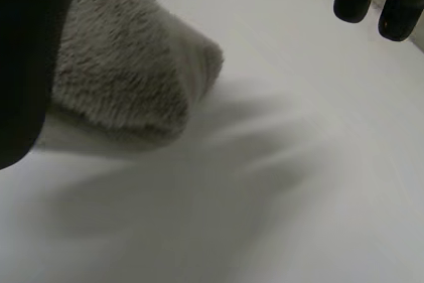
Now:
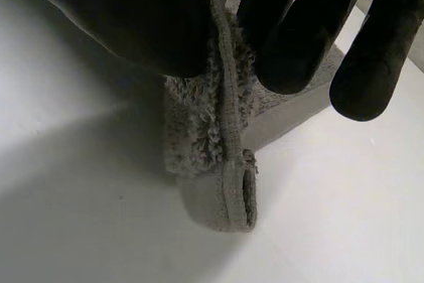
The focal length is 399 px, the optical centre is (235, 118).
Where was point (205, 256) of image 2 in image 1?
out of view
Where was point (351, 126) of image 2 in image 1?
out of view
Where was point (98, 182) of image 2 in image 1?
out of view
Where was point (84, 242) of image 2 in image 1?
out of view
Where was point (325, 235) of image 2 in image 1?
out of view
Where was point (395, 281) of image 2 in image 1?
out of view
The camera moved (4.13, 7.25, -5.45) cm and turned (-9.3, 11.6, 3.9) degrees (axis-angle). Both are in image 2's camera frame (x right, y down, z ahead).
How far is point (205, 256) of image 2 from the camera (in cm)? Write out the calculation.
In image 1: out of view, so can't triangulate
Depth ≈ 17.7 cm
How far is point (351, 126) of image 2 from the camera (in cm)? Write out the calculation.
In image 1: out of view, so can't triangulate
Depth ≈ 34.6 cm
